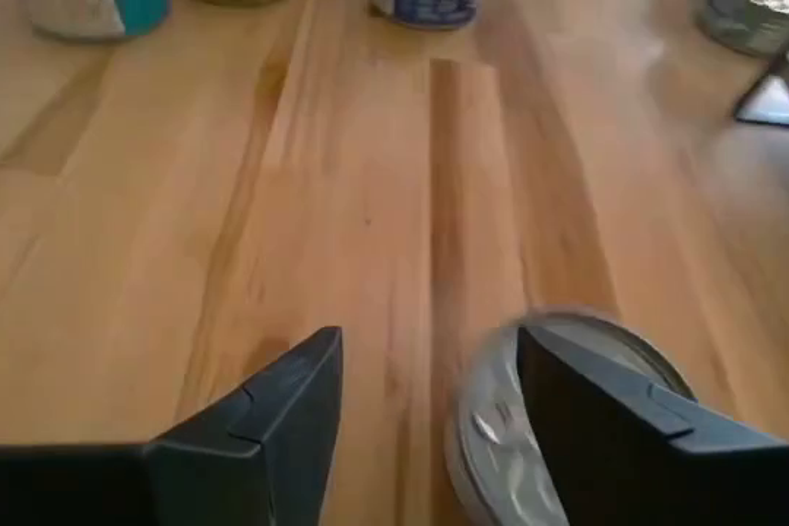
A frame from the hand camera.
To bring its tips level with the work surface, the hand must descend 8.2 cm.
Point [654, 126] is 0.0 cm above the work surface.
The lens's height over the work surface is 18.2 cm.
